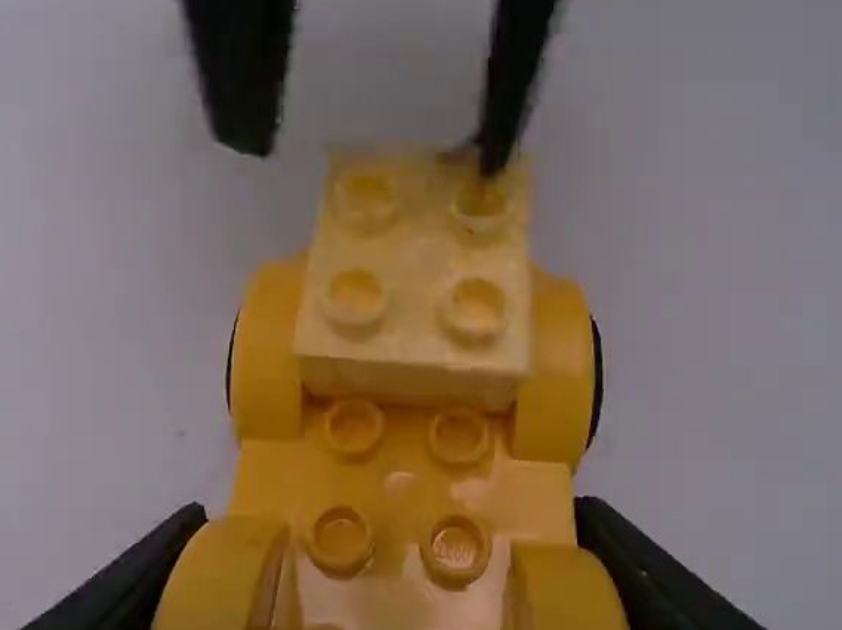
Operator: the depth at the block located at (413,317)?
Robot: That's 8.1 cm.
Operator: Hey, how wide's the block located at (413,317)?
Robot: About 3.3 cm across.
